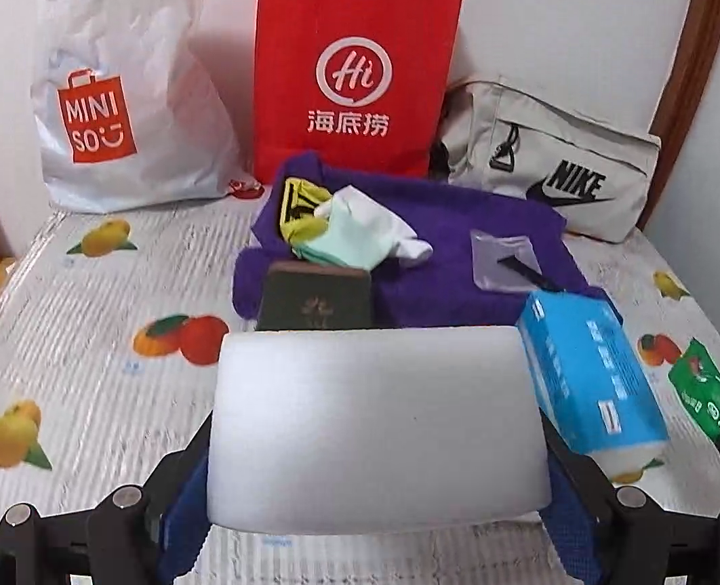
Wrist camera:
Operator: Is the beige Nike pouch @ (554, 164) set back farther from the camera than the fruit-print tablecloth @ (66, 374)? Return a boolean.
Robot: true
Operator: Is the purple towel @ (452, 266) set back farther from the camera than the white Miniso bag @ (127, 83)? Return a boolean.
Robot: true
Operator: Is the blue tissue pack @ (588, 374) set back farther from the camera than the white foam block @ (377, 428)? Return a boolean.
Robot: true
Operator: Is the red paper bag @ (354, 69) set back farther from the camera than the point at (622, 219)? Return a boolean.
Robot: false
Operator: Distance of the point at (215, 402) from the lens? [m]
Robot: In this image, the depth of the point at (215, 402) is roughly 0.092 m.
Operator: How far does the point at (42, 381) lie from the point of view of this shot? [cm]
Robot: Relative to the camera, the point at (42, 381) sits at a depth of 26.3 cm.
